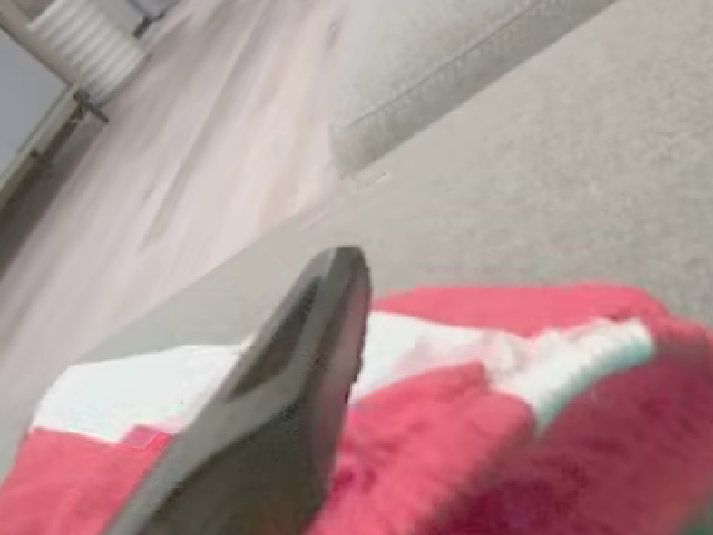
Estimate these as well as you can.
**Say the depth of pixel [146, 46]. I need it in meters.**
3.71 m

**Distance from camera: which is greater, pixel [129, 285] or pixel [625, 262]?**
pixel [129, 285]

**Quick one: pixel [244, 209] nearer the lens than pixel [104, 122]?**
yes

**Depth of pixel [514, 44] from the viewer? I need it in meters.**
0.47 m

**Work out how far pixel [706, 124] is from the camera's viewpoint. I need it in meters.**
0.20 m

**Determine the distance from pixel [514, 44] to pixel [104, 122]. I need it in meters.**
2.87 m

